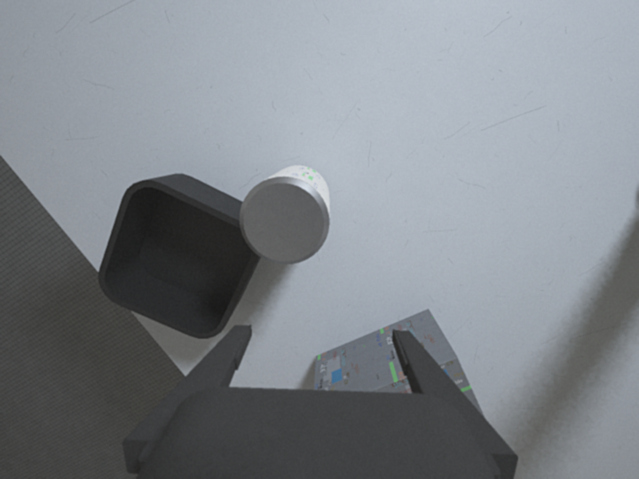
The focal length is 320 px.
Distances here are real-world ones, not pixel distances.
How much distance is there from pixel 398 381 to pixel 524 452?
0.959 feet

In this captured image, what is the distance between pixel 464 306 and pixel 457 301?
1.1cm

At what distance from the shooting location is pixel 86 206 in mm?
357

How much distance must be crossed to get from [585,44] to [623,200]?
0.536 ft

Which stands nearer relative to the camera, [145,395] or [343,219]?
[343,219]

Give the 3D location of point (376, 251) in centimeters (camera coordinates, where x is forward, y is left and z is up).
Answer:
(36.3, -6.5, -1.4)

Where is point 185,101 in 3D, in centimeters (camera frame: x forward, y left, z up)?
(32.3, 13.5, 13.9)

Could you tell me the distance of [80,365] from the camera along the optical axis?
1344 millimetres

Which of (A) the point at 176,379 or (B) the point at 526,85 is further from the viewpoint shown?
(A) the point at 176,379

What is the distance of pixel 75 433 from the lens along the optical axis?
57.13 inches

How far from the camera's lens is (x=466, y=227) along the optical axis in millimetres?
352

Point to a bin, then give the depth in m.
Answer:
[177,255], 0.368 m

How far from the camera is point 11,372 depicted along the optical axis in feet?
4.48

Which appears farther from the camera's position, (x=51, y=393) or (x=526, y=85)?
(x=51, y=393)

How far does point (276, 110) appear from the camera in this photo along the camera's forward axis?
0.32m

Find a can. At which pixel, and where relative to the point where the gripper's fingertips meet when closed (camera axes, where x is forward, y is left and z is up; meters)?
(287, 215), offset (0.074, 0.024, 0.061)

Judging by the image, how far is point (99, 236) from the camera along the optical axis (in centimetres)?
36.7

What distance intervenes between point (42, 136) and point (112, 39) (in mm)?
127

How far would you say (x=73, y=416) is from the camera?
1.42 metres
